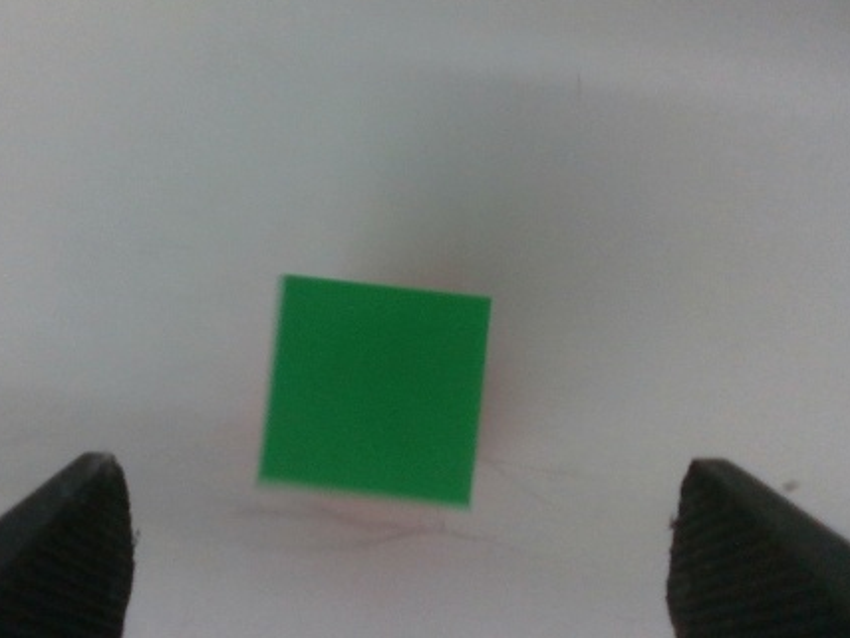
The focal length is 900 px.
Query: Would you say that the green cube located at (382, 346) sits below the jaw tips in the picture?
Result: no
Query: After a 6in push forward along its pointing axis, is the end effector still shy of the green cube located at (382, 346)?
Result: no
